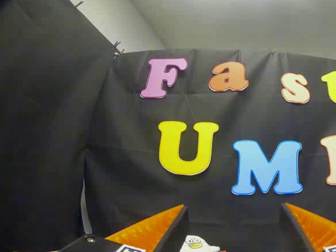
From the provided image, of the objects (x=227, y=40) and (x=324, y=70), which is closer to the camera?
(x=324, y=70)

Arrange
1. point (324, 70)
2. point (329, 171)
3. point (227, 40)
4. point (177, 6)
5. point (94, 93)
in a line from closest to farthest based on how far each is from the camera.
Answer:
point (329, 171)
point (324, 70)
point (94, 93)
point (177, 6)
point (227, 40)

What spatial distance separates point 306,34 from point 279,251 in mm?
2755

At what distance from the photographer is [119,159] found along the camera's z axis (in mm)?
1081

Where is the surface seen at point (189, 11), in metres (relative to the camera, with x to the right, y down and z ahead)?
(0.125, -1.778, 2.156)

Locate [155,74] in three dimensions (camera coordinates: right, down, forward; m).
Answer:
(-0.103, -0.390, 1.231)

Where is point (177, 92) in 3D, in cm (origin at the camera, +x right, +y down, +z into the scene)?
(5.2, -23.0, 113.5)

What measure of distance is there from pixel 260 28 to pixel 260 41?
0.254m

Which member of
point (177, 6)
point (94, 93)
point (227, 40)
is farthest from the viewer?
point (227, 40)

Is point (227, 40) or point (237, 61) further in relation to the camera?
point (227, 40)

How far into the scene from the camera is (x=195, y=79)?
1133 millimetres

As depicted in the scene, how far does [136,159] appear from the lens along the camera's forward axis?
3.445ft

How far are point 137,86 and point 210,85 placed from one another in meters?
0.479

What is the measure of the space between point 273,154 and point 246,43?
2.269m

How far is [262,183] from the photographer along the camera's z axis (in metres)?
0.772

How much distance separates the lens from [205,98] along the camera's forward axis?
1.059 metres

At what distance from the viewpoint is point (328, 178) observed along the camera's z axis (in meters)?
0.637

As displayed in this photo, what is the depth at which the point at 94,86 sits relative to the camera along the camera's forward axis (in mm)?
1239

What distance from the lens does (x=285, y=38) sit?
6.510 feet

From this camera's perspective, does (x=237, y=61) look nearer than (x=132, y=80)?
Yes

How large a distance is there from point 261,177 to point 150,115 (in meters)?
0.731

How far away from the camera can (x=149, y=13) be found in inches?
91.92

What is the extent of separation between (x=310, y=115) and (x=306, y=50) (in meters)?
2.060
